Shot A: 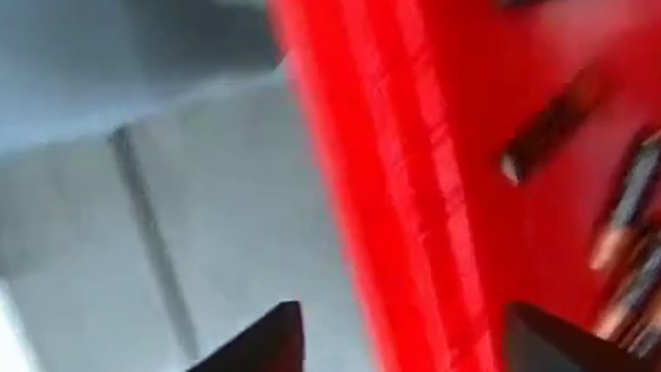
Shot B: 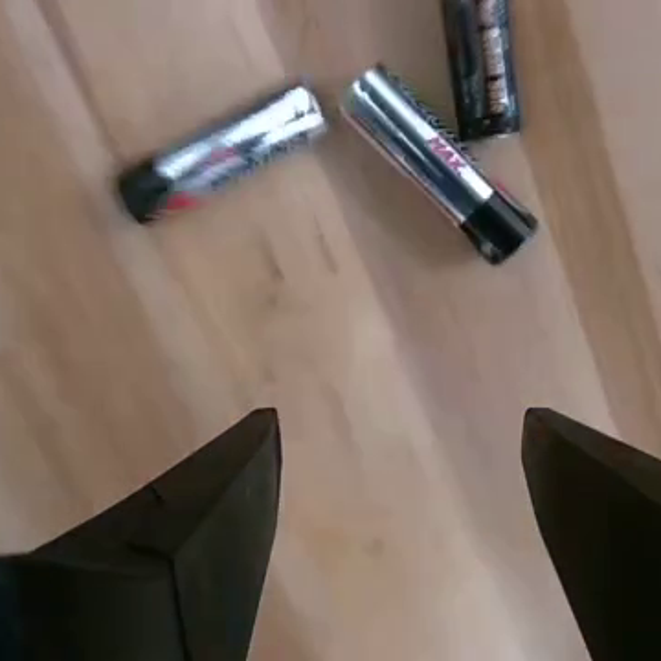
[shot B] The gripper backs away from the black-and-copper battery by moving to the left.
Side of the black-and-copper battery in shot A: right.
